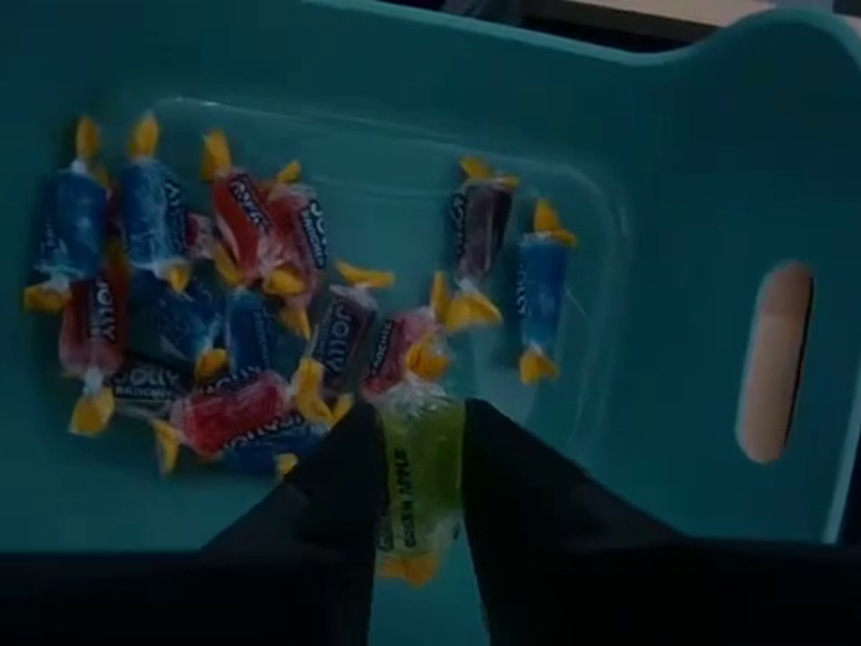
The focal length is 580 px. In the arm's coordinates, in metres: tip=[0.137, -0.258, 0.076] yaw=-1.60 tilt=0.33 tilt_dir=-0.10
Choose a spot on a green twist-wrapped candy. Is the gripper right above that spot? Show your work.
Green twist-wrapped candy: at (418, 483)
Going straight down, the gripper lands at: (405, 424)
Error right in the image ~ 0.000 m
Error up in the image ~ -0.006 m
Image right, in the arm's axes = (cos(yaw), sin(yaw)) = (cos(-1.60), sin(-1.60)) = (-0.029, -1.000)
Image up, in the arm's axes = (-sin(yaw), cos(yaw)) = (1.000, -0.029)
Move = error right * image right + error up * image up = 0.000 * (-0.029, -1.000) + (-0.006) * (1.000, -0.029) = (-0.006, 0.000) m
Goal = tip + move = (0.137, -0.258) + (-0.006, 0.000) = (0.131, -0.258) m
Length of the move = sqrt((-0.006)**2 + 0.000**2) = 0.006 m
Lined up (within 0.02 m)? 0.006 < 0.02, so yes
